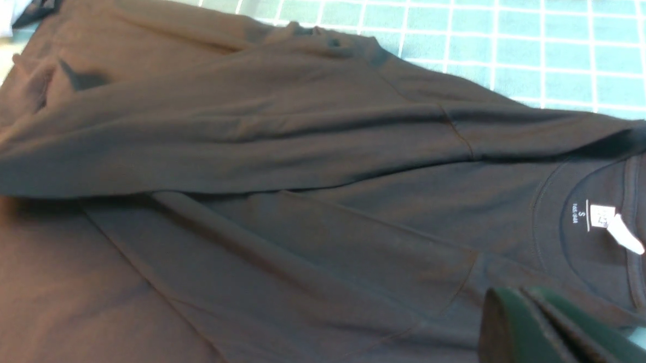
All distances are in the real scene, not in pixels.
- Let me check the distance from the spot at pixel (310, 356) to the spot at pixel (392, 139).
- I get 21.8 centimetres.
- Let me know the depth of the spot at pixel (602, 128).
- About 46.5 centimetres from the camera.
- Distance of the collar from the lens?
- 42.4 centimetres, roughly.
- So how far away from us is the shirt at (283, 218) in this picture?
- The depth is 45.7 centimetres.
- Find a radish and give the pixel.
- I can't find the radish in this picture.
